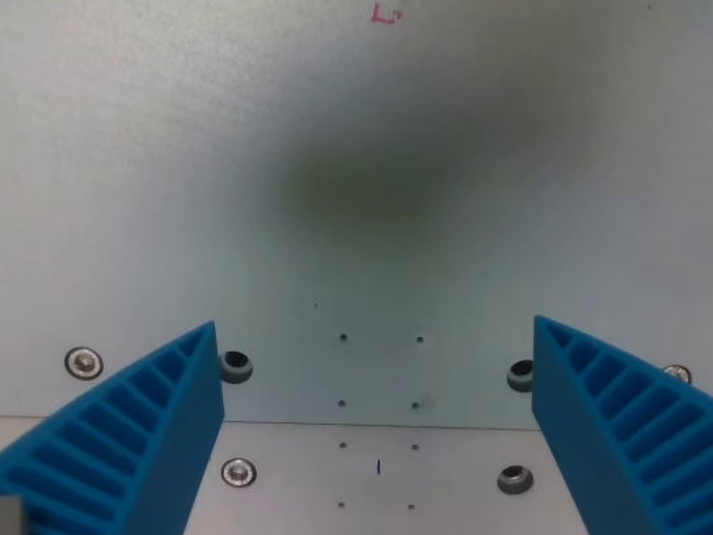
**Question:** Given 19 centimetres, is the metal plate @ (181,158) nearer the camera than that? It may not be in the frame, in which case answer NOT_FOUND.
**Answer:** Nope

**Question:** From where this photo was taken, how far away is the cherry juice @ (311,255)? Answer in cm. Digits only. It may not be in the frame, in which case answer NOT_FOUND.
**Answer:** NOT_FOUND

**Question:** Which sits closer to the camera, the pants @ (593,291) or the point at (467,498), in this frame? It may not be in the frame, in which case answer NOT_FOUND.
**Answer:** NOT_FOUND

